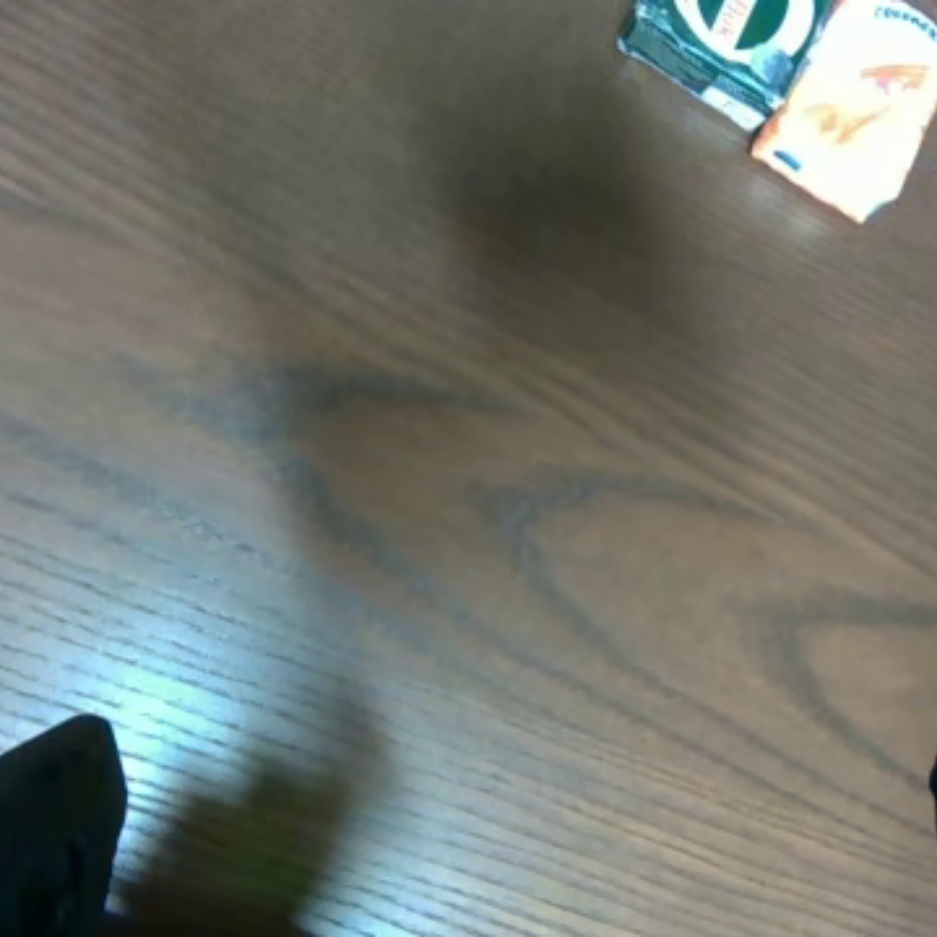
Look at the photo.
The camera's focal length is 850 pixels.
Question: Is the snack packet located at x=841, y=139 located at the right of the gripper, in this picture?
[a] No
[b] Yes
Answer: b

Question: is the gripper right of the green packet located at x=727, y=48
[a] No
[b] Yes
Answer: a

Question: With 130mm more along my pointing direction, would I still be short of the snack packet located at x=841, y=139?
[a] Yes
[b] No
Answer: a

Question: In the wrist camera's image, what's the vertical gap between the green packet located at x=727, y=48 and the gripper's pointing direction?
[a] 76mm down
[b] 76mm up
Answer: b

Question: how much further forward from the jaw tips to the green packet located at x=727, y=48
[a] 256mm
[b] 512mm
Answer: a

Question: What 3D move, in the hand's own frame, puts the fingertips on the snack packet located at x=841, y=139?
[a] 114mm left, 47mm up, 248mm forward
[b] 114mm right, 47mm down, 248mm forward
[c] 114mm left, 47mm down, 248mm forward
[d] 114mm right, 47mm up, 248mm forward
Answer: d

